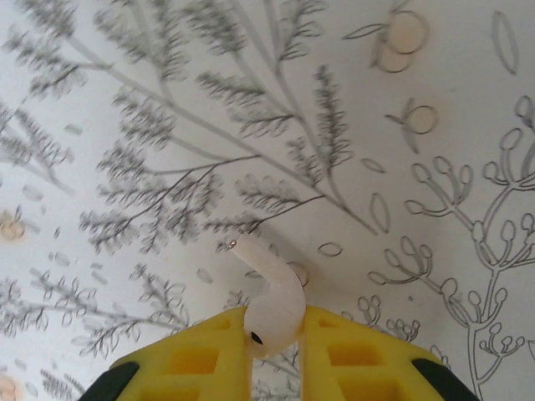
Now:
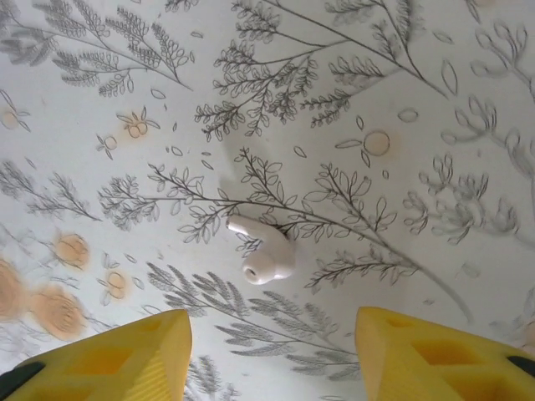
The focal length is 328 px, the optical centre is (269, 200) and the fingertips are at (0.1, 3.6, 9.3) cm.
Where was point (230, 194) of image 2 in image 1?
[128, 310]
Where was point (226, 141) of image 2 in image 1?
[118, 255]
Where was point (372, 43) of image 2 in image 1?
[286, 162]
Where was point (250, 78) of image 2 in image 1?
[141, 188]
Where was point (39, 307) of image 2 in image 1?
out of view
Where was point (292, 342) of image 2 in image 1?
out of view
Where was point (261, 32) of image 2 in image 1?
[151, 135]
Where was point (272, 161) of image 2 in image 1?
[174, 282]
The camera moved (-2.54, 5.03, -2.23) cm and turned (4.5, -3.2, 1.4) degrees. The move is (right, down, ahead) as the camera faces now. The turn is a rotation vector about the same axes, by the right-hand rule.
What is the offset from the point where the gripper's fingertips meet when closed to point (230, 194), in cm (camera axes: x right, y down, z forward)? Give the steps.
Same point in image 1: (128, 310)
Lens distortion: small
Corrected for the turn = (128, 310) rotated by (-4.5, 3.2, -1.4) degrees = (148, 340)
Disparity in y = 340 − 194 = 146 px
Pixels from centre = 340 − 200 = 140 px
Depth = (focal length × move down − pixels from centre × move ahead) / disparity = (328 × 5.03 − 140 × (-2.23)) / 146 = (1649.84 − (-312.2)) / 146 = 1962.04 / 146 = 13.4 cm
Right of the camera = (x − centre x) × depth / focal length = (230 − 269) × 13.4 / 328 = -1.6 cm
Down from the camera = (y − centre y) × depth / focal length = (194 − 200) × 13.4 / 328 = -0.2 cm
From the fingertips = (right, down, depth) − fingertips = (-1.6, -0.2, 13.4) − (0.1, 3.6, 9.3) = (-1.7, -3.8, 4.1) cm
Is that point where the fingertips would close? no
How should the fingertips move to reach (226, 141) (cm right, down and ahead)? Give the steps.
Same point in image 1: (118, 255)
Lens distortion: small
Corrected for the turn = (118, 255) rotated by (-4.5, 3.2, -1.4) degrees = (139, 284)
Disparity in y = 284 − 141 = 143 px
Pixels from centre = 284 − 200 = 84 px
Depth = (focal length × move down − pixels from centre × move ahead) / disparity = (328 × 5.03 − 84 × (-2.23)) / 143 = (1649.84 − (-187.32)) / 143 = 1837.16 / 143 = 12.8 cm
Right of the camera = (x − centre x) × depth / focal length = (226 − 269) × 12.8 / 328 = -1.7 cm
Down from the camera = (y − centre y) × depth / focal length = (141 − 200) × 12.8 / 328 = -2.3 cm
From the fingertips = (right, down, depth) − fingertips = (-1.7, -2.3, 12.8) − (0.1, 3.6, 9.3) = (-1.8, -5.9, 3.5) cm
Is that point where the fingertips would close? no
